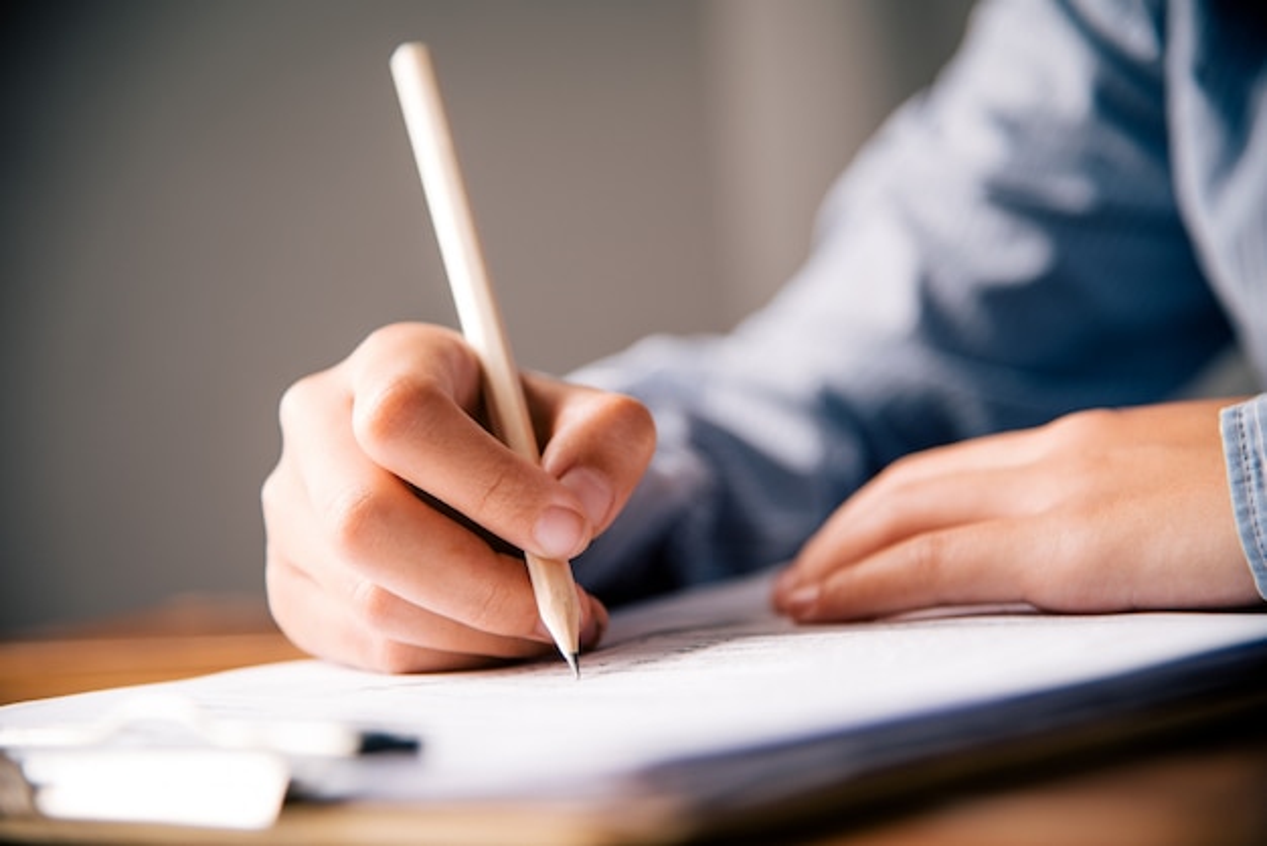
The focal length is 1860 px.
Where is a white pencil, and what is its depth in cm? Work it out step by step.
Location: (482, 316)
Opposite edges: (403, 49), (579, 668)
Apparent size = √((579 - 403)² + (668 - 49)²) = 644 px
True size ≈ 15.5 cm
Distance = focal length · true size / apparent size = 1860 · 15.5 / 644 = 44.8 cm
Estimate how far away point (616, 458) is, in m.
0.449
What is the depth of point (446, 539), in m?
0.427
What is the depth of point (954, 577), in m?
0.464
